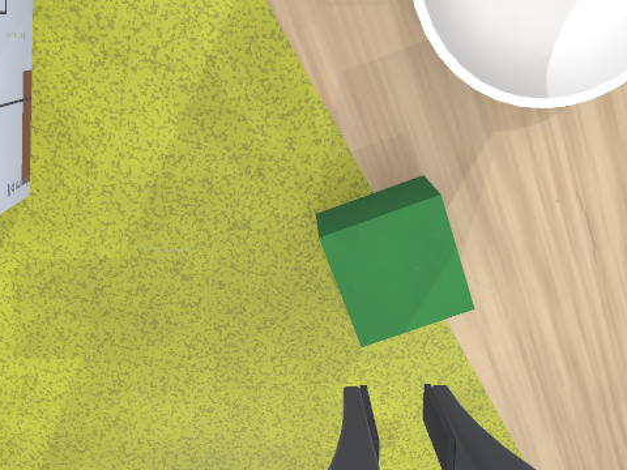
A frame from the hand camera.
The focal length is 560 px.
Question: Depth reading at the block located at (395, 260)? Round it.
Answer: 8 inches

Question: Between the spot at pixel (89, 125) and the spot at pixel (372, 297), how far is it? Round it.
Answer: 5 inches

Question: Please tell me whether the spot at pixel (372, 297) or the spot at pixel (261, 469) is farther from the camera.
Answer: the spot at pixel (261, 469)

